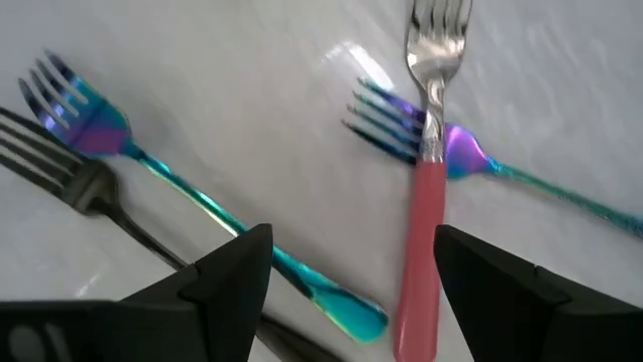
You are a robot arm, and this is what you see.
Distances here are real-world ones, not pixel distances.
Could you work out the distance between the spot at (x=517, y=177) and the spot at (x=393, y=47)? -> roughly 8.4 centimetres
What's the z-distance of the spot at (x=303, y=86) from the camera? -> roughly 15.3 centimetres
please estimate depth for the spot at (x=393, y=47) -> roughly 15.3 centimetres
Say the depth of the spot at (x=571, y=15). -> roughly 15.4 centimetres
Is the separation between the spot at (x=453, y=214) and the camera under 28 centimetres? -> yes
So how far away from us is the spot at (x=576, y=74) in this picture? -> roughly 15.5 centimetres
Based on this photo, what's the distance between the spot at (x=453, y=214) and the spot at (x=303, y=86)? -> roughly 9.3 centimetres
